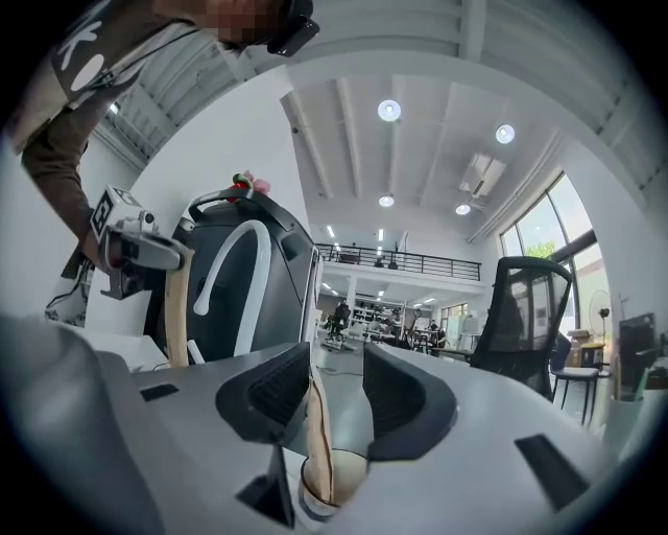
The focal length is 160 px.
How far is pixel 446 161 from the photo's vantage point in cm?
395.6

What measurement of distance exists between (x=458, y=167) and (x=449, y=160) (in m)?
0.43

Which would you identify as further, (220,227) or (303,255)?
(303,255)

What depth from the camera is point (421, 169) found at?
463.8cm

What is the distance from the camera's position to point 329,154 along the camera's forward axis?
522.2cm

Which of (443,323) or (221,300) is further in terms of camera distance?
(443,323)

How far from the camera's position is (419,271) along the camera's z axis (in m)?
5.73

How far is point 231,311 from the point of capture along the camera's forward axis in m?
0.37

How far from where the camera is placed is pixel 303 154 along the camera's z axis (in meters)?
5.32

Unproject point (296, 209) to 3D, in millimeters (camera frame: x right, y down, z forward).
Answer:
(-862, -1265, 3432)

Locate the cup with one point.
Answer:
(341, 478)

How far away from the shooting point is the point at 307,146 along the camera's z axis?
16.419ft

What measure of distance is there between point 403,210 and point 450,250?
8.389 feet

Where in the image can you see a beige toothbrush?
(316,428)

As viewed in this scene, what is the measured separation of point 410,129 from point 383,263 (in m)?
4.89

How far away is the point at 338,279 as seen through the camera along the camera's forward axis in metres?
6.84

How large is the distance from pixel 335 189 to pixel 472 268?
21.759 ft

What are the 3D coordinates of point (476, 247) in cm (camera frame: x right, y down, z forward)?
(580.7, -72.8, 514.9)

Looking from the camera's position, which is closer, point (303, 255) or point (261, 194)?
point (261, 194)
